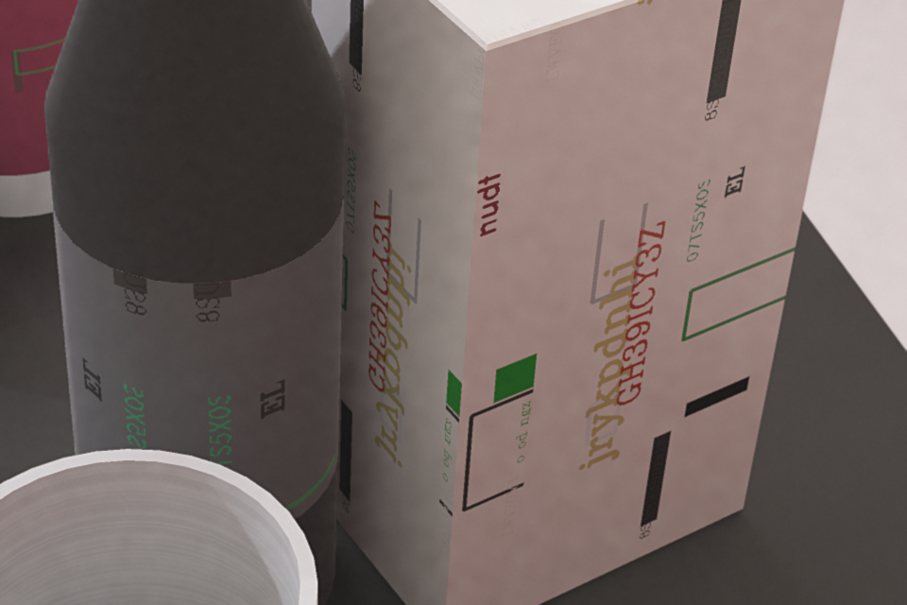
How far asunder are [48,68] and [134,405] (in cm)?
17.4

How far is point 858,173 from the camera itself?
2241 mm

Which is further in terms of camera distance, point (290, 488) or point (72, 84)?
point (290, 488)

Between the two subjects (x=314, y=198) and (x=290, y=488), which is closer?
(x=314, y=198)

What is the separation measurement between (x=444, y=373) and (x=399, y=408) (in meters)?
0.029

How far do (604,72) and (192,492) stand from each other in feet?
0.371

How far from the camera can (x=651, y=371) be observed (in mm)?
478

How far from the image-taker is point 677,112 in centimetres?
43.0

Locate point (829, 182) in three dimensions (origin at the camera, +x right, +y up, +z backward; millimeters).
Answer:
(395, 126, -2226)

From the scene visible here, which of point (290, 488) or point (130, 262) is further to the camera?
point (290, 488)

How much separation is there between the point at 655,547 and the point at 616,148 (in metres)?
0.136

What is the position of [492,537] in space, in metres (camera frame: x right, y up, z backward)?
(0.009, -0.053, -0.481)

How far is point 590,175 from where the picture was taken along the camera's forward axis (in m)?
0.426

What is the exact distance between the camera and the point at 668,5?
40.9cm

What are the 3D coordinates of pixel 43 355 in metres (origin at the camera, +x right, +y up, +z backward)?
(-0.110, -0.014, -0.569)

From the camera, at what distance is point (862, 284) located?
2100mm

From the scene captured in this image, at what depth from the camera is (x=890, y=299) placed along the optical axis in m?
2.084

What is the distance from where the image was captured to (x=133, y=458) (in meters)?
0.400

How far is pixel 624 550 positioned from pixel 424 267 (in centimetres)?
11.4

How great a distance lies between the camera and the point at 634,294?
0.458 meters

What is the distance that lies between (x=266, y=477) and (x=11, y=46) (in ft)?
0.586
